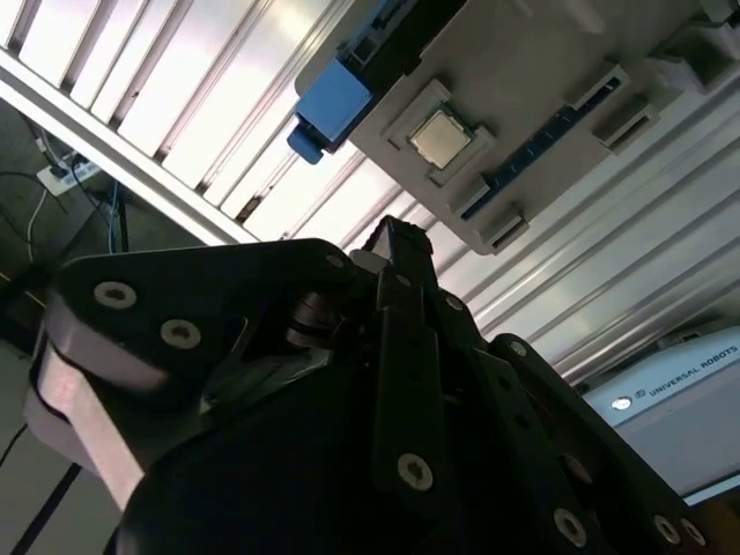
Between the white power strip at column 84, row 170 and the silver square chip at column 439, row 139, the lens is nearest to the silver square chip.
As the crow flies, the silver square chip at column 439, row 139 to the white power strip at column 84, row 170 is 121 centimetres.
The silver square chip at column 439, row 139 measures 3 centimetres across.
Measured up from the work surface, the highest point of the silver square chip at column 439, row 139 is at 2 centimetres.
